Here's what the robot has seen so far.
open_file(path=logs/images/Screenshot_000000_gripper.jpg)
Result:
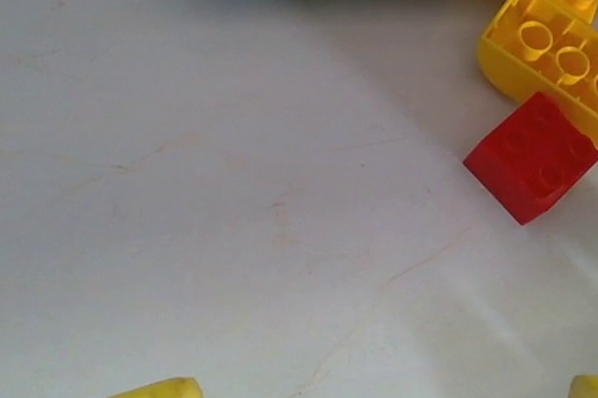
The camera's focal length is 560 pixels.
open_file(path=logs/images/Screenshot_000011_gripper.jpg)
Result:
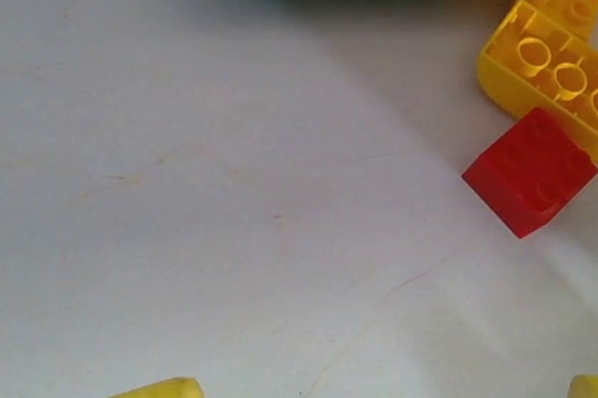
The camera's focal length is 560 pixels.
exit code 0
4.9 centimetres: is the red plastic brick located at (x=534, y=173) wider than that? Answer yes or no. no
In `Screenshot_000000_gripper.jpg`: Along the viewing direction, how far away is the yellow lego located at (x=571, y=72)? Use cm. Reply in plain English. The camera is 19.7 centimetres from the yellow lego located at (x=571, y=72).
